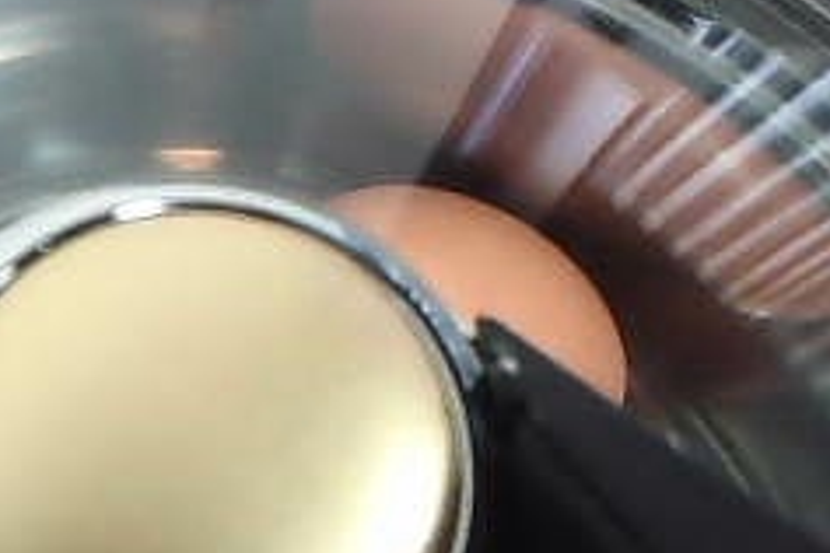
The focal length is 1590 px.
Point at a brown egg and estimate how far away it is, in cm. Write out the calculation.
Position in the image: (527, 278)
Edges: (358, 193), (621, 340)
Size in the image = sqrt((621 - 358)^2 + (340 - 193)^2) = 301 px
Real size: about 4.4 cm
Distance from the camera = focal length * real size / size in the image = 1590 * 4.4 / 301 = 23.2 cm
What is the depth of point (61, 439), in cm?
10.7
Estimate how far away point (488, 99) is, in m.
0.229
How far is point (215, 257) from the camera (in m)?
0.115
